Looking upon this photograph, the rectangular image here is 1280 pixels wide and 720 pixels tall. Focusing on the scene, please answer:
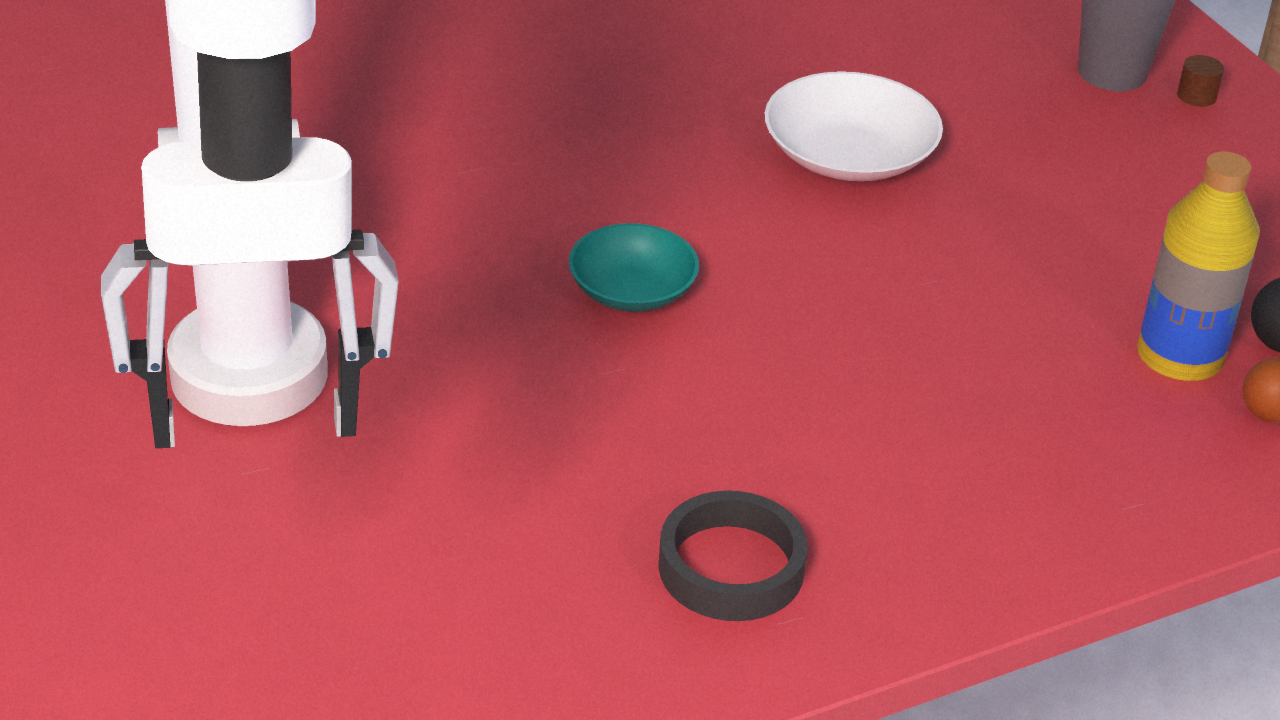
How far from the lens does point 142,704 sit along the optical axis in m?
1.37

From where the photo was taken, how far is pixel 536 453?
5.094ft

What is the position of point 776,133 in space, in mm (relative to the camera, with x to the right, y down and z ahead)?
(108, -179, 1819)

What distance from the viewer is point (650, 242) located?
1.71 meters

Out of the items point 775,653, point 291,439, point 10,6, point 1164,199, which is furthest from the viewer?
point 10,6

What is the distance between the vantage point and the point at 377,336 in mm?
1120

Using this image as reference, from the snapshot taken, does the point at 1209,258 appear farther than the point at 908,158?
No

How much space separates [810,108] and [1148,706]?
0.95 metres

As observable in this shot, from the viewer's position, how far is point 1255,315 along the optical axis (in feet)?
5.42

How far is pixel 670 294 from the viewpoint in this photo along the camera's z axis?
1.65 m

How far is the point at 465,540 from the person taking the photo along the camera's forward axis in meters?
1.49

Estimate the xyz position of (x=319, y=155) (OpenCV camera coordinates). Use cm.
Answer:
(-14.9, -9.5, 106.7)

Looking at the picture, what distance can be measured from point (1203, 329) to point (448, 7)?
0.73 meters

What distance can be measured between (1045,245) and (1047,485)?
271 mm

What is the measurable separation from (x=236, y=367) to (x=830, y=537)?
415 millimetres

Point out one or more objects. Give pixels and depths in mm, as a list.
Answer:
- bottle [1201, 274]: 1581 mm
- cylinder [1200, 80]: 1898 mm

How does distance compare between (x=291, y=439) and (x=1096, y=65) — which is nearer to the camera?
(x=291, y=439)

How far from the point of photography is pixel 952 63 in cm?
194.9
